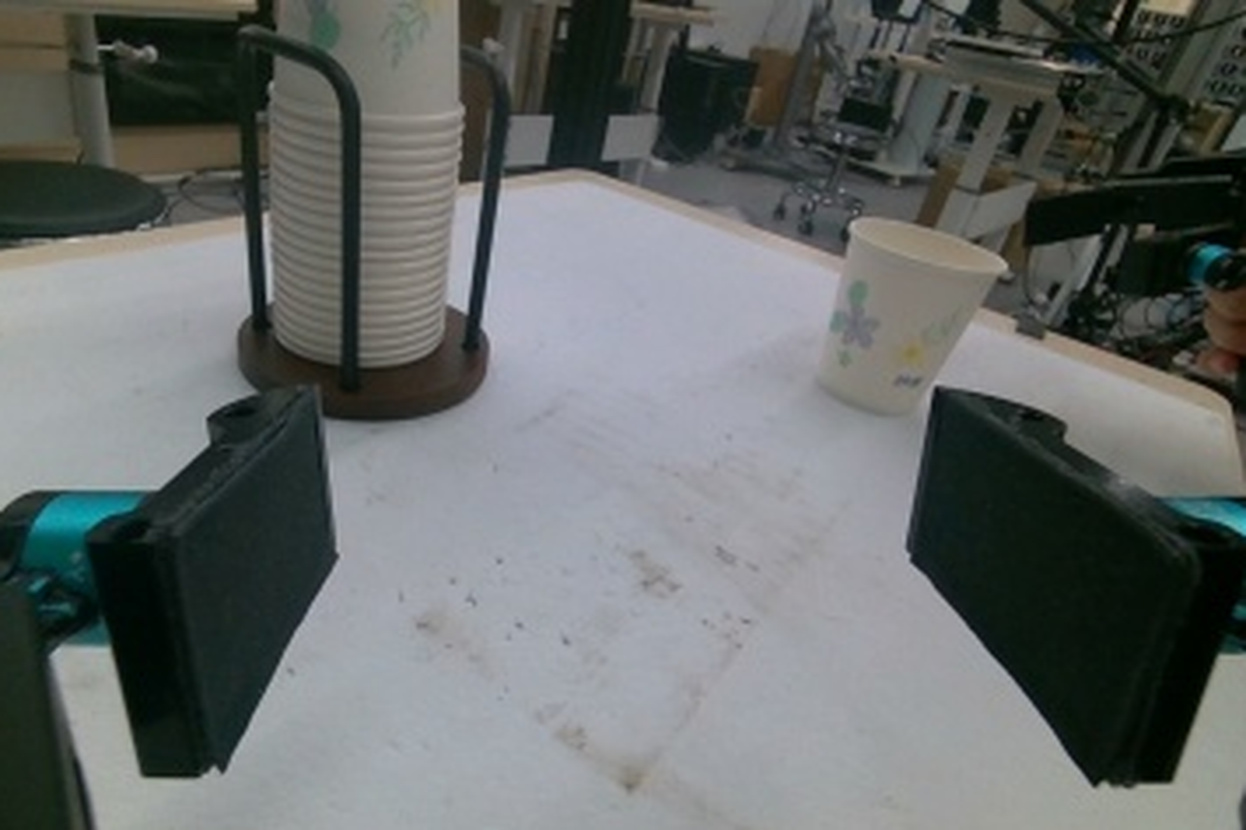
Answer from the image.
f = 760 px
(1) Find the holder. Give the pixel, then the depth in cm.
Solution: (351, 232), 26.2 cm
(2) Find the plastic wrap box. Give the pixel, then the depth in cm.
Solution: I can't spot any plastic wrap box.
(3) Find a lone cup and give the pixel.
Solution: (911, 313)
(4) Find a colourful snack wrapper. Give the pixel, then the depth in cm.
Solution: I can't tell, because I don't see any colourful snack wrapper.
